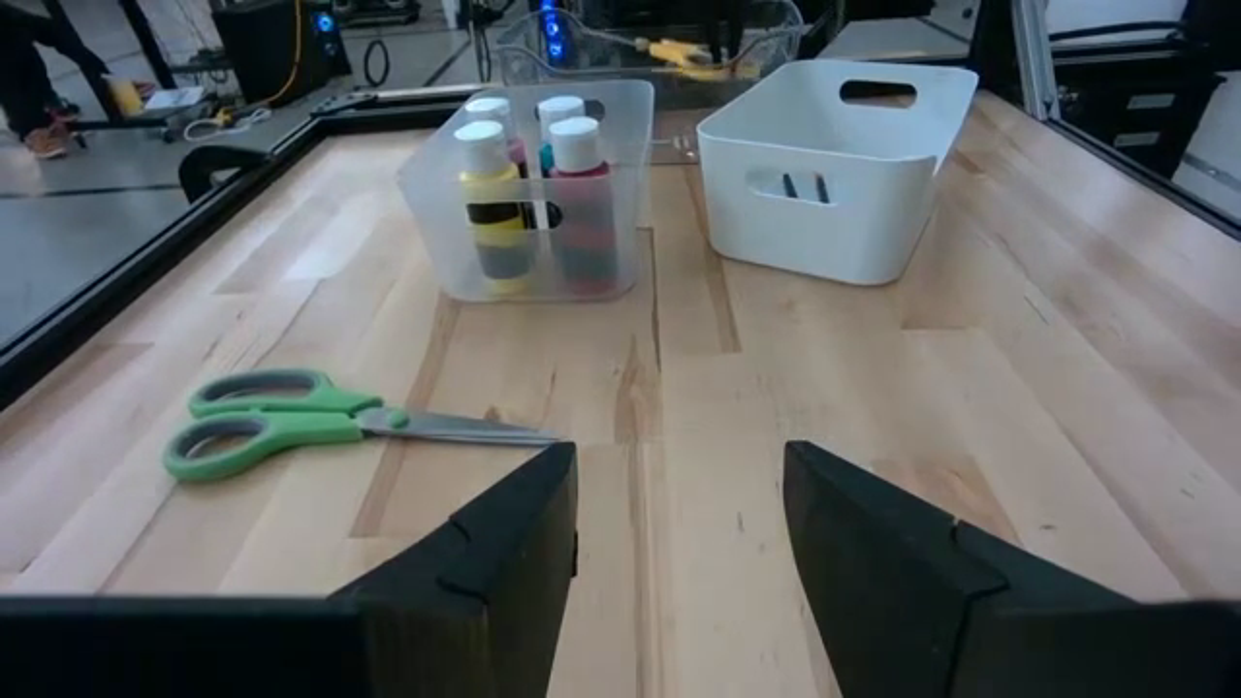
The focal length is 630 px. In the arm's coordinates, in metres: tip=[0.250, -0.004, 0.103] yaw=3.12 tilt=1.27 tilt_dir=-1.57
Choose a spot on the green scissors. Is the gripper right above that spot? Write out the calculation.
Green scissors: at (291, 419)
Where the gripper would land: below the picture
Error right in the picture ≈ -0.184 m
Error up in the picture ≈ 0.146 m
Picture right, in the arm's axes = (cos(yaw), sin(yaw)) = (cos(3.12), sin(3.12)) = (-1.000, 0.022)
Picture up, in the arm's axes = (-sin(yaw), cos(yaw)) = (-0.022, -1.000)
Move = error right × picture right + error up × picture up = -0.184 × (-1.000, 0.022) + 0.146 × (-0.022, -1.000) = (0.181, -0.150) m
New position = tip + move = (0.250, -0.004) + (0.181, -0.150) = (0.431, -0.154) m
Length of the move = √(0.181² + (-0.150)²) = 0.235 m
Lined up (within 0.02 m)? 0.235 ≥ 0.02, so no
